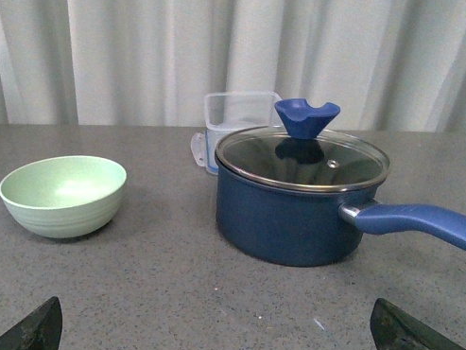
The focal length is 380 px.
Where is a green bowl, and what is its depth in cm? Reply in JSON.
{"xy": [62, 194], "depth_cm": 46.8}
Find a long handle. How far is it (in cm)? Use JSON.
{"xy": [413, 221], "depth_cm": 27.2}
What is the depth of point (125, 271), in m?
0.36
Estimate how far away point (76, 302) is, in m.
0.33
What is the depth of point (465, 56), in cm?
68.2
